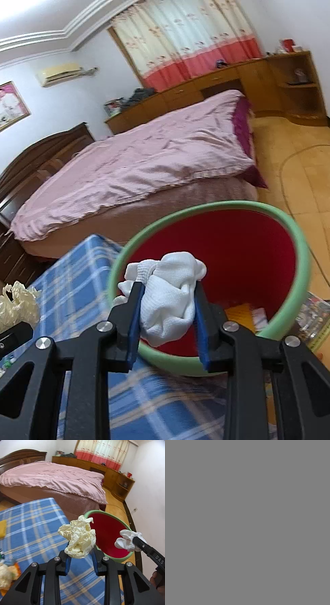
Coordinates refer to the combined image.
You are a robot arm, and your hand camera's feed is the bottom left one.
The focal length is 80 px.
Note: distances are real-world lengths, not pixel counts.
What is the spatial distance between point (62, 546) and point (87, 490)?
57.6 centimetres

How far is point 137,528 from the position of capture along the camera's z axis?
1121 mm

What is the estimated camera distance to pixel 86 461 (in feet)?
7.224

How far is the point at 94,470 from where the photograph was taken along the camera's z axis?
7.799 feet

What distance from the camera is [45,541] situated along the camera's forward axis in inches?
8.38

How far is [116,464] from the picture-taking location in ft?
7.102

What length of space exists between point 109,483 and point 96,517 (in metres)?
2.630

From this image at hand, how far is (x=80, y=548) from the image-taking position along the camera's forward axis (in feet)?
0.302

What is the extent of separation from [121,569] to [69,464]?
10.748 feet

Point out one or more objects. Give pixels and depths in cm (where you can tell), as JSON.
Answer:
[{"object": "blue plaid table", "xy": [33, 529], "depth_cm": 23.0}, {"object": "yellow sponge", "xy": [1, 529]}, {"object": "crumpled cream paper wad", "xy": [78, 536], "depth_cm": 9.4}, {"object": "pink bed", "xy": [53, 478], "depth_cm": 73.3}]

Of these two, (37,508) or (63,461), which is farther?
(63,461)

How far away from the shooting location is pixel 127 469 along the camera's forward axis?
2126mm

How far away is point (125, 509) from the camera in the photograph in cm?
181.5

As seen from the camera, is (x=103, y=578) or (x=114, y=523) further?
(x=114, y=523)

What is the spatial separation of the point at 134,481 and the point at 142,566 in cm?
205.7

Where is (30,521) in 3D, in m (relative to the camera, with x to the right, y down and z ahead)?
(-0.195, -0.004, 0.247)

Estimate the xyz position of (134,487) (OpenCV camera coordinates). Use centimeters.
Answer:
(136.2, -91.9, 157.5)

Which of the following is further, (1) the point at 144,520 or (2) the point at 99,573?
(1) the point at 144,520
